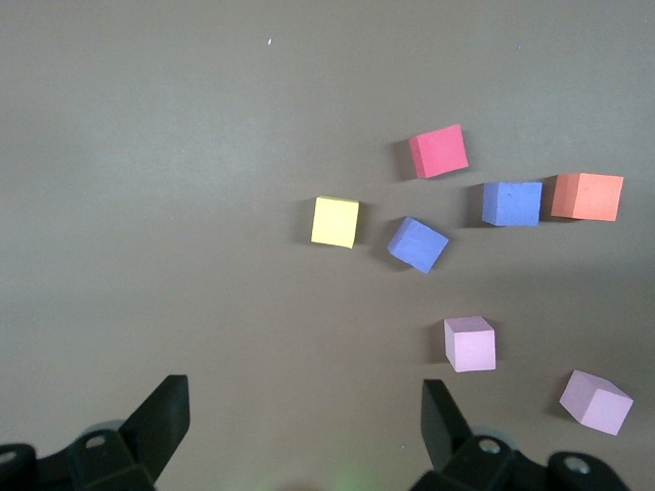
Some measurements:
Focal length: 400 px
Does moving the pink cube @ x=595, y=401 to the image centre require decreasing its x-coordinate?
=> yes
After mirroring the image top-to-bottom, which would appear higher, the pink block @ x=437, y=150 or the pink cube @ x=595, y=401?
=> the pink cube
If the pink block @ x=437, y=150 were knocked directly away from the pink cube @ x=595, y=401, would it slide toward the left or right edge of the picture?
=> left
